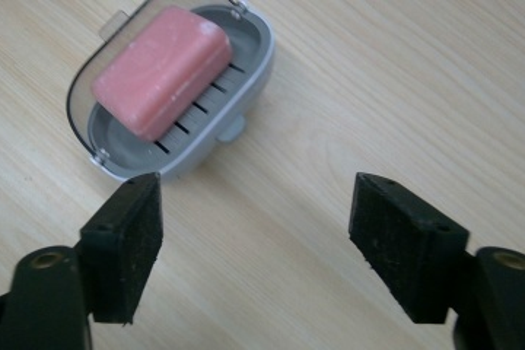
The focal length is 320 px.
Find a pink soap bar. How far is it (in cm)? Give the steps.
Position in the image: (156, 76)
Edge pixels: (117, 119), (209, 21)
Size in pixels = sqrt((209 - 117)^2 + (119 - 21)^2) = 134 px
True size: about 7.6 cm
Distance = focal length * true size / size in pixels = 320 * 7.6 / 134 = 18.1 cm
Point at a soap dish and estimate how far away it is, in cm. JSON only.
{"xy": [210, 124], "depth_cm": 17.6}
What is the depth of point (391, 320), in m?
0.223
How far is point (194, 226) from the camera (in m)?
0.227
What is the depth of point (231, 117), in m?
0.182
